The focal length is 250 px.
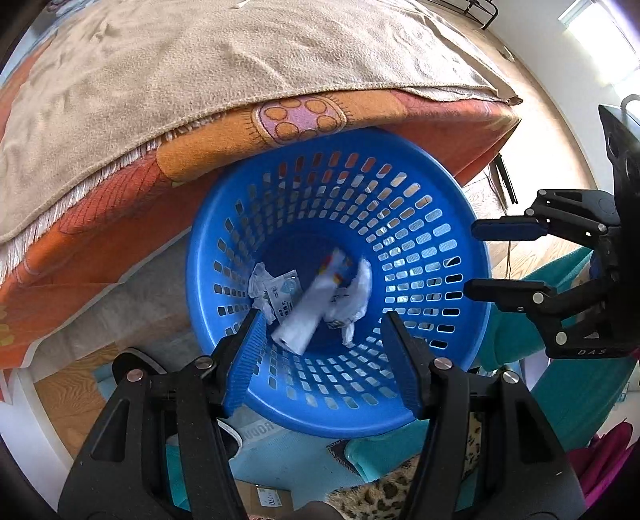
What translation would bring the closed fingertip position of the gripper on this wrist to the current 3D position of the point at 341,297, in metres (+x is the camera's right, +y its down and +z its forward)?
(0.031, 0.032, 0.242)

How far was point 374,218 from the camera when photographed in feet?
1.049

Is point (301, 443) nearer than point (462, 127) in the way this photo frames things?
No

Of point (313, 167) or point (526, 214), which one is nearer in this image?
point (526, 214)

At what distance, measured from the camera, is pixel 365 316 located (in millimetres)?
365

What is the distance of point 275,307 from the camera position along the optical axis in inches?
14.24

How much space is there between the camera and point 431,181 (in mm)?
213

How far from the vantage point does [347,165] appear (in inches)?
9.32

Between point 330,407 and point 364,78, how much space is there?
0.248 m

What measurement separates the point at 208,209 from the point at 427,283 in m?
0.243

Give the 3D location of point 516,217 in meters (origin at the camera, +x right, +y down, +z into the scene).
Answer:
(0.138, -0.026, 0.132)

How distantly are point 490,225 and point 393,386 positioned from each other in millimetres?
162

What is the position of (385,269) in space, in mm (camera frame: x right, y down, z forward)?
(95, 24, 359)

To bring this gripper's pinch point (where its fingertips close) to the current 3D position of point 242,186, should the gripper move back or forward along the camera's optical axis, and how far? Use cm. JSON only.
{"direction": "forward", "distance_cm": 4.6}

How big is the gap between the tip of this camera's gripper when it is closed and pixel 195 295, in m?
0.078

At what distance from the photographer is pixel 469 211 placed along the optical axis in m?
0.200

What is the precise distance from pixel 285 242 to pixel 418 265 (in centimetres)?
20.2

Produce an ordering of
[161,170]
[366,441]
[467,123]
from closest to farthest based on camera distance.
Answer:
[161,170], [467,123], [366,441]

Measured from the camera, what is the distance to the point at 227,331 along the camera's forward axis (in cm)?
17.1

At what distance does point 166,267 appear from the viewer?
1.186 feet

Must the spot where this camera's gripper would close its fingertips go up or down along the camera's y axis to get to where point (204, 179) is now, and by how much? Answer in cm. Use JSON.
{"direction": "up", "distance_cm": 8.3}

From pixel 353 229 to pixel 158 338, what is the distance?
0.379m

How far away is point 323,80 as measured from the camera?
12.9cm

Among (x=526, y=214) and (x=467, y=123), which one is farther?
(x=467, y=123)

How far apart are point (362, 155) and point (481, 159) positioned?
0.290 m

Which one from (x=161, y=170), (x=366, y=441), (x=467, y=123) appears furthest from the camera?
(x=366, y=441)

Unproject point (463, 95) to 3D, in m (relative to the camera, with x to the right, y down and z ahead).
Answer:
(0.142, -0.157, 0.178)
